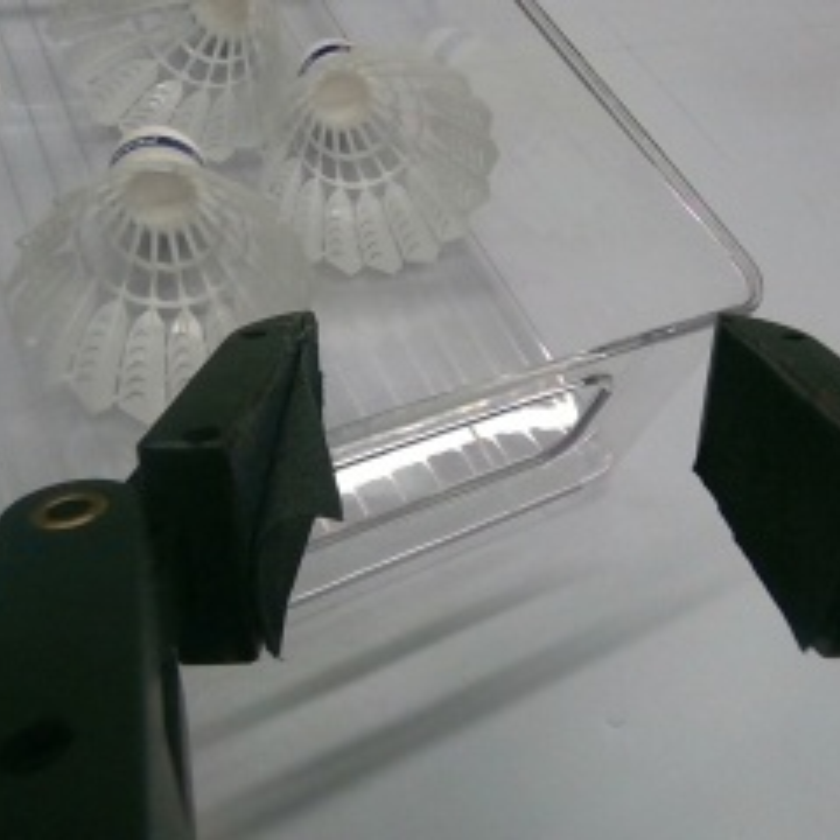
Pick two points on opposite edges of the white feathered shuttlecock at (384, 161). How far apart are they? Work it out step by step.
True size ≈ 6.2 cm
Edge pixels: (271, 149), (487, 172)
Size in pixels = √((487 − 271)² + (172 − 149)²) = 217 px
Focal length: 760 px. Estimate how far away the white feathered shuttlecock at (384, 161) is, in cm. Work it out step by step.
Depth = focal length × true size ÷ size in pixels = 760 × 6.2 ÷ 217 = 21.7 cm
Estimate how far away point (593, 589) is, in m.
0.192
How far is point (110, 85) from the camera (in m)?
0.226
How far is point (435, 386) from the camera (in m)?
0.212
